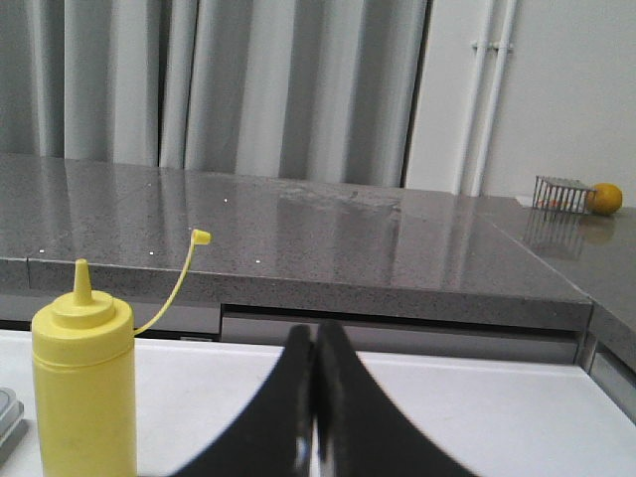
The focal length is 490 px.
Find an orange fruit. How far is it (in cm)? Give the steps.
Position in the image: (603, 199)
Edge pixels: (605, 183), (605, 215)
Size in the image = 215 - 183 = 32 px
True size ≈ 6.9 cm
Depth = focal length · true size / size in the image = 490 · 6.9 / 32 = 105.7 cm
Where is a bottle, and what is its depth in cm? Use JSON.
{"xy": [84, 382], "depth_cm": 31.0}
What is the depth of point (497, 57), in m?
1.085
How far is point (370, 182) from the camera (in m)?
1.222
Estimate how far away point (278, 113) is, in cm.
115.1
